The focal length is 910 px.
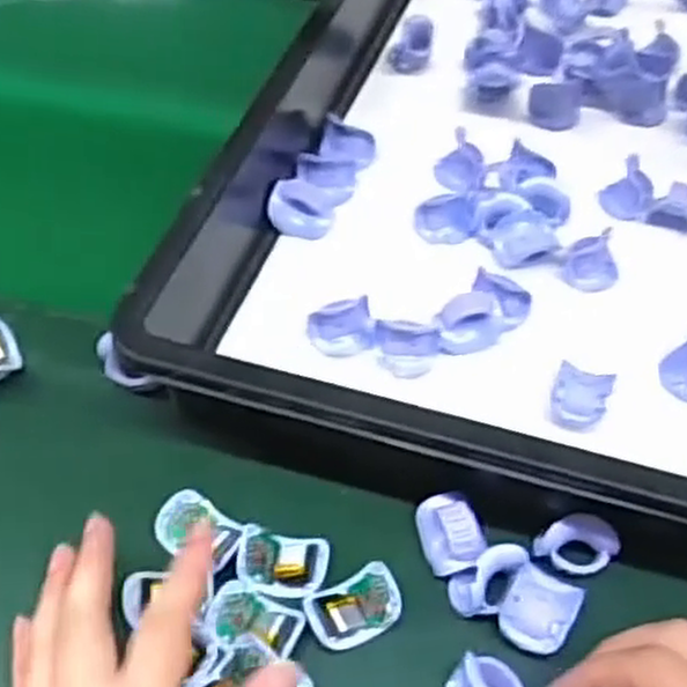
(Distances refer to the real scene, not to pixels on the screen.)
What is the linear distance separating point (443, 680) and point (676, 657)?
109 mm

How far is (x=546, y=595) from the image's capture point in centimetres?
41.1

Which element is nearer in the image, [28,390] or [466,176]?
[28,390]

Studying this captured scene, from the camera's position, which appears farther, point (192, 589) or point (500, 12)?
point (500, 12)

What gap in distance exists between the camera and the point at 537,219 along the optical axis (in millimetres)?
560

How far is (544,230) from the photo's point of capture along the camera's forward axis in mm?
559

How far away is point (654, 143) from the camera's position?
2.088 feet

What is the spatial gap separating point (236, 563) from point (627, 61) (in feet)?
1.476

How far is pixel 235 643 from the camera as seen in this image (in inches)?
16.29

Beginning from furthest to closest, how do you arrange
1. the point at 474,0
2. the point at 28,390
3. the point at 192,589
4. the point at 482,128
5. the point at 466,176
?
the point at 474,0 → the point at 482,128 → the point at 466,176 → the point at 28,390 → the point at 192,589

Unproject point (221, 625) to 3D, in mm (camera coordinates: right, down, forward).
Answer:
(-56, 130, 415)

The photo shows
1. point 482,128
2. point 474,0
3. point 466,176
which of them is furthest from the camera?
point 474,0

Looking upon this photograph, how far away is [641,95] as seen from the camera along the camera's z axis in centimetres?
64.6

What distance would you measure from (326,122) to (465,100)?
0.353ft

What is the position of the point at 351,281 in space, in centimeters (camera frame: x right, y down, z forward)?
(0.5, -3.8, 57.0)

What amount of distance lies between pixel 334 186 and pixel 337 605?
0.288m

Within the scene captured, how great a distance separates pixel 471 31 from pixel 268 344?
0.340 meters

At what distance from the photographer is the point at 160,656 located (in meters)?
0.359

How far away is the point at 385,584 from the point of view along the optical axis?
41.9 cm

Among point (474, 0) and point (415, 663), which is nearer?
point (415, 663)

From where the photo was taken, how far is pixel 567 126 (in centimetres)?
64.5

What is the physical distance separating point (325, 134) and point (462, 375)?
21.4 cm

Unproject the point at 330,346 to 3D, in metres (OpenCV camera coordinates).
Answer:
(-0.007, 0.002, 0.516)
